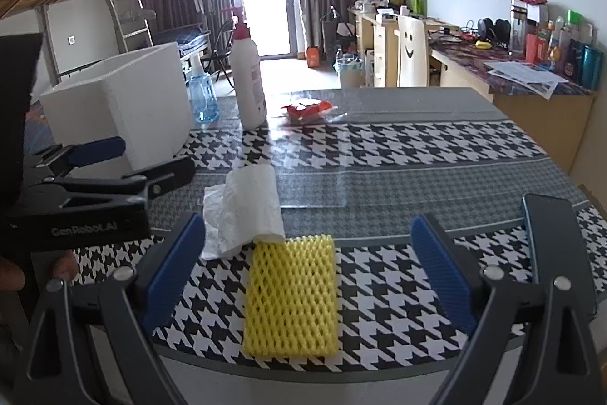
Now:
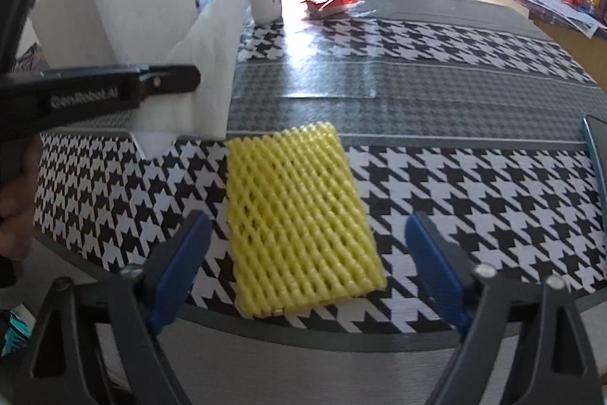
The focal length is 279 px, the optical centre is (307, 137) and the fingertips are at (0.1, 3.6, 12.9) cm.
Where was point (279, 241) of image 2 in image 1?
[276, 314]
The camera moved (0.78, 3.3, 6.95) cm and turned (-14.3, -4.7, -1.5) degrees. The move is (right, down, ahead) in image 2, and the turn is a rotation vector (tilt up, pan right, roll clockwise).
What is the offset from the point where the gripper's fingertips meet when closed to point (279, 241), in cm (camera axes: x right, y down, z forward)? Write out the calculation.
Same point in image 1: (276, 314)
Lens distortion: too large to triangulate
Depth by eye ≈ 12.6 cm
Right of the camera ≈ -1.4 cm
Down from the camera ≈ 4.9 cm
Offset = (right, down, depth) − fingertips = (-1.4, 4.9, 12.6) − (0.1, 3.6, 12.9) = (-1.5, 1.3, -0.3) cm
Between the fingers? maybe
